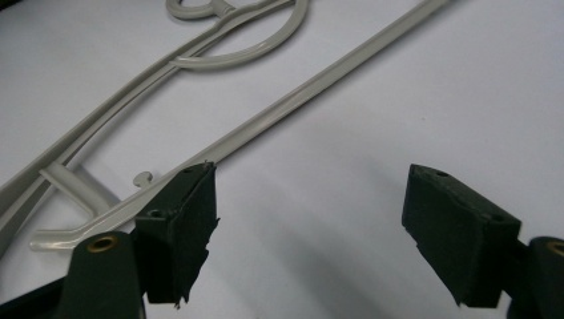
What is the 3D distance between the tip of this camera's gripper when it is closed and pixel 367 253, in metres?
0.052

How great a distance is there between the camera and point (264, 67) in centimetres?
20.4

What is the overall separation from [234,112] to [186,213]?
0.123m

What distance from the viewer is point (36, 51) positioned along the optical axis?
0.825 feet

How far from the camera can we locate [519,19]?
0.196m

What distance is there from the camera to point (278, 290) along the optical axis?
0.129 m

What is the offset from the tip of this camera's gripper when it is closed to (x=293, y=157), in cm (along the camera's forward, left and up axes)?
(5.1, 0.2, 0.8)

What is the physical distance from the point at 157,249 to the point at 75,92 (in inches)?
8.31

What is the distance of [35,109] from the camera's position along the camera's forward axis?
0.697ft

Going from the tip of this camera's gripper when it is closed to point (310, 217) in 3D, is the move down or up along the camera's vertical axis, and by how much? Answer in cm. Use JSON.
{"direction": "down", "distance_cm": 2.2}

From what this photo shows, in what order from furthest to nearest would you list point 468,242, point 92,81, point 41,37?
point 41,37 → point 92,81 → point 468,242

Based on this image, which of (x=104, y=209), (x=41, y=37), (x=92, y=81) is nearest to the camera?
(x=104, y=209)

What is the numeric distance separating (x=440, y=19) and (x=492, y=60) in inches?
1.95

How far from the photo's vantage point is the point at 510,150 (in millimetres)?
149

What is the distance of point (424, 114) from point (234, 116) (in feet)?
0.374

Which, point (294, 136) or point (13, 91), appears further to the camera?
point (13, 91)

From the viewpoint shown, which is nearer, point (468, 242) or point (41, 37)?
point (468, 242)

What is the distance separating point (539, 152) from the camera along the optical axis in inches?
5.77

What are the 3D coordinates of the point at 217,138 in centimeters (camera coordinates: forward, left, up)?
(17.7, 3.9, 1.2)

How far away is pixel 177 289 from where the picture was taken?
67 mm

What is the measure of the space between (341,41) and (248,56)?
67 mm

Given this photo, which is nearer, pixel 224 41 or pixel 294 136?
pixel 294 136

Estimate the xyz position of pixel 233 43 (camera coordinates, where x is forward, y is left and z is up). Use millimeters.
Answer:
(222, 37, 89)

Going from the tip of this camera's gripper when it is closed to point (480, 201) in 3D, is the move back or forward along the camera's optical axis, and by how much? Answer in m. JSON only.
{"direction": "back", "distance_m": 0.042}

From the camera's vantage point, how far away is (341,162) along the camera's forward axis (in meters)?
0.158

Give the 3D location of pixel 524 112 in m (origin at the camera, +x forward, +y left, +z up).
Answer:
(0.159, -0.135, 0.026)

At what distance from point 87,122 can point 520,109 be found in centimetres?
25.8
